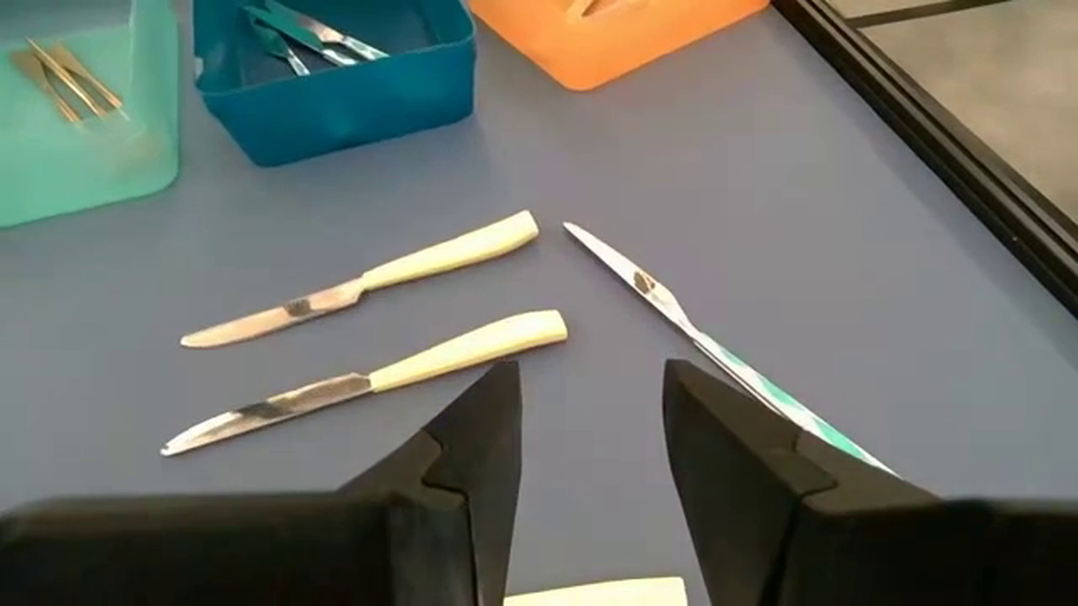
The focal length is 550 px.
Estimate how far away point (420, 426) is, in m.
0.284
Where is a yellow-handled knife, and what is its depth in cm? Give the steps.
Position in the image: (502, 236)
Edges: (202, 347), (536, 224)
Apparent size = √((536 − 202)² + (347 − 224)²) = 356 px
Physical size ≈ 20.7 cm
Depth = focal length × physical size / apparent size = 550 × 20.7 / 356 = 32.0 cm
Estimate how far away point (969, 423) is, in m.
0.283
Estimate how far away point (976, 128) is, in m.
1.725
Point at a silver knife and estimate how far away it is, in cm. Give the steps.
Position in the image: (533, 329)
Edges: (181, 433), (564, 320)
Apparent size = √((564 − 181)² + (433 − 320)²) = 399 px
Physical size ≈ 21.0 cm
Depth = focal length × physical size / apparent size = 550 × 21.0 / 399 = 28.9 cm
